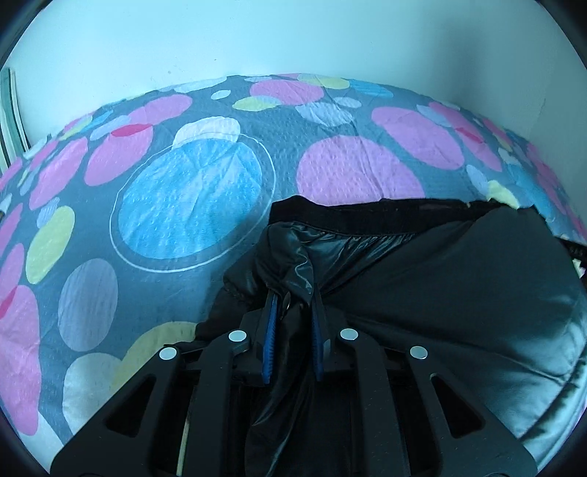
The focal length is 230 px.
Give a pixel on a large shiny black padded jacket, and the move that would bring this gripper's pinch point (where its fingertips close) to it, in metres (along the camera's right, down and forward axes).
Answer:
(459, 294), offset (0.121, 0.006, 0.000)

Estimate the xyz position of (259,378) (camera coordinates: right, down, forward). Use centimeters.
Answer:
(-1.1, 4.5, 6.2)

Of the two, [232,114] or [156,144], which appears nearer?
[156,144]

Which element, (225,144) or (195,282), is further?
(225,144)

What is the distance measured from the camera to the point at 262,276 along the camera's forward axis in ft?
0.388

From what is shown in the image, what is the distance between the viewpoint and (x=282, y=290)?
0.110 meters

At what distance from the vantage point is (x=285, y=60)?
1.187 feet

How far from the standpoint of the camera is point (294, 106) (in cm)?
27.5

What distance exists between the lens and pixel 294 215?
148mm

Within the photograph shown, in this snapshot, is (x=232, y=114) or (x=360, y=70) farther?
(x=360, y=70)

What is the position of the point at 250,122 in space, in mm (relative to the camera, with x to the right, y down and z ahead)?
(-52, -140, 245)

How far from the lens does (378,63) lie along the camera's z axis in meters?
0.365

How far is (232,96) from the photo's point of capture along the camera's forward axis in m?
0.296

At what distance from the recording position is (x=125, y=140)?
0.230 m

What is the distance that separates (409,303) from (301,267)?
0.078 meters

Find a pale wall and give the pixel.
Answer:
(294, 37)

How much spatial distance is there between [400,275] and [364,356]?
9.5 centimetres

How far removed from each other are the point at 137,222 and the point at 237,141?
5.17 inches

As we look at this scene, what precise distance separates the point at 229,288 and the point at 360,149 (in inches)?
7.74
